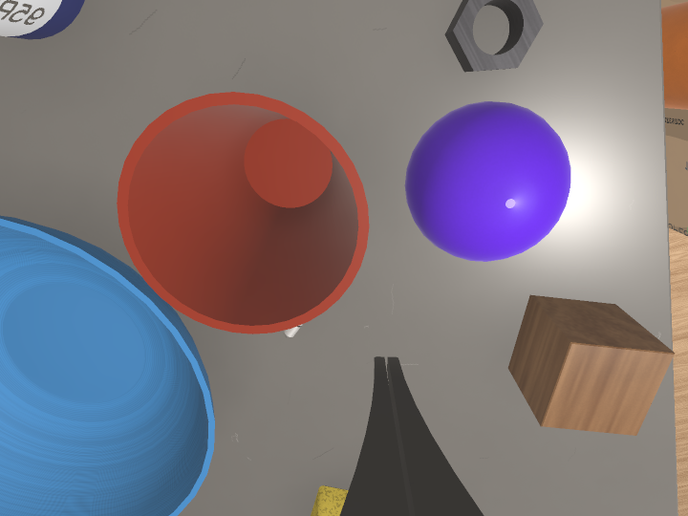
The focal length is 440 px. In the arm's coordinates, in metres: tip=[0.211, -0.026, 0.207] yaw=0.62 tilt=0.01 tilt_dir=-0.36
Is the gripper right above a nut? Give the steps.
Nut: at (514, 45)
Going straight down, the gripper lands at: (366, 218)
Error right in the picture ≈ 0.060 m
Error up in the picture ≈ 0.081 m
Picture right, in the arm's axes = (cos(yaw), sin(yaw)) = (cos(0.62), sin(0.62)) = (0.814, 0.581)
Picture up, in the arm's axes = (-sin(yaw), cos(yaw)) = (-0.581, 0.814)
Move = error right × picture right + error up × picture up = 0.060 × (0.814, 0.581) + 0.081 × (-0.581, 0.814) = (0.002, 0.101) m
Goal = tip + move = (0.211, -0.026) + (0.002, 0.101) = (0.213, 0.075) m
Length of the move = √(0.002² + 0.101²) = 0.101 m
Lined up (within 0.02 m)? 0.101 ≥ 0.02, so no
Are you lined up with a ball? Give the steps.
Ball: at (487, 181)
Going straight down, the gripper lands at: (366, 218)
Error right in the picture ≈ 0.040 m
Error up in the picture ≈ 0.034 m
Picture right, in the arm's axes = (cos(yaw), sin(yaw)) = (cos(0.62), sin(0.62)) = (0.814, 0.581)
Picture up, in the arm's axes = (-sin(yaw), cos(yaw)) = (-0.581, 0.814)
Move = error right × picture right + error up × picture up = 0.040 × (0.814, 0.581) + 0.034 × (-0.581, 0.814) = (0.013, 0.051) m
Goal = tip + move = (0.211, -0.026) + (0.013, 0.051) = (0.224, 0.025) m
Length of the move = √(0.013² + 0.051²) = 0.053 m
Lined up (within 0.02 m)? 0.053 ≥ 0.02, so no
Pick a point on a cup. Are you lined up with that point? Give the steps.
Cup: at (243, 212)
Going straight down, the gripper lands at: (366, 218)
Error right in the picture ≈ -0.056 m
Error up in the picture ≈ 0.011 m
Picture right, in the arm's axes = (cos(yaw), sin(yaw)) = (cos(0.62), sin(0.62)) = (0.814, 0.581)
Picture up, in the arm's axes = (-sin(yaw), cos(yaw)) = (-0.581, 0.814)
Move = error right × picture right + error up × picture up = -0.056 × (0.814, 0.581) + 0.011 × (-0.581, 0.814) = (-0.052, -0.024) m
Goal = tip + move = (0.211, -0.026) + (-0.052, -0.024) = (0.159, -0.050) m
Length of the move = √((-0.052)² + (-0.024)²) = 0.057 m
Lined up (within 0.02 m)? 0.057 ≥ 0.02, so no
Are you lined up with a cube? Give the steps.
Cube: at (587, 365)
Going straight down, the gripper lands at: (366, 218)
Error right in the picture ≈ 0.102 m
Error up in the picture ≈ -0.055 m
Picture right, in the arm's axes = (cos(yaw), sin(yaw)) = (cos(0.62), sin(0.62)) = (0.814, 0.581)
Picture up, in the arm's axes = (-sin(yaw), cos(yaw)) = (-0.581, 0.814)
Move = error right × picture right + error up × picture up = 0.102 × (0.814, 0.581) + (-0.055) × (-0.581, 0.814) = (0.115, 0.014) m
Goal = tip + move = (0.211, -0.026) + (0.115, 0.014) = (0.326, -0.012) m
Length of the move = √(0.115² + 0.014²) = 0.116 m
Lined up (within 0.02 m)? 0.116 ≥ 0.02, so no
